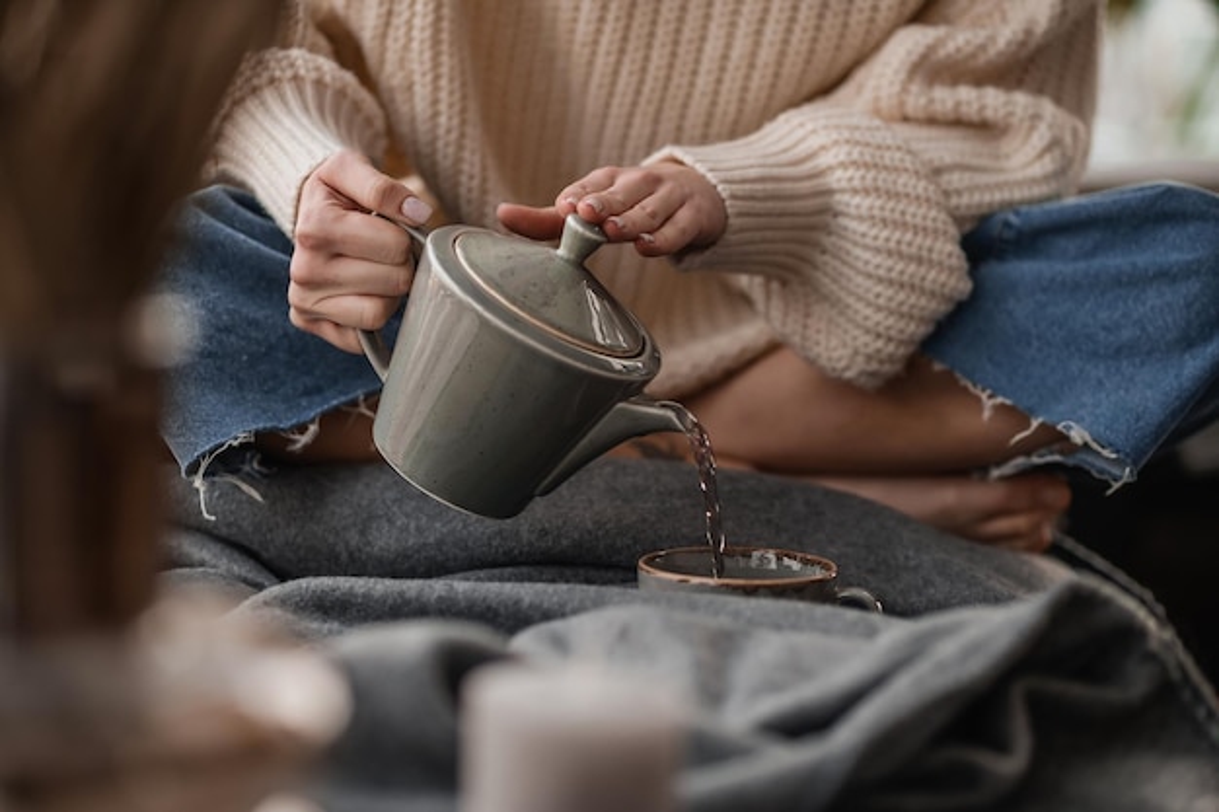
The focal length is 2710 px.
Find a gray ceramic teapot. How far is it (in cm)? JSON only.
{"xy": [509, 370], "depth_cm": 123.0}
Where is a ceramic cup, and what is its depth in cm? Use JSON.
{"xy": [752, 575], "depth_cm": 129.4}
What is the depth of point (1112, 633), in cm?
102.4
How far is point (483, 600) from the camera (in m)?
1.148
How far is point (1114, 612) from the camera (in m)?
1.019
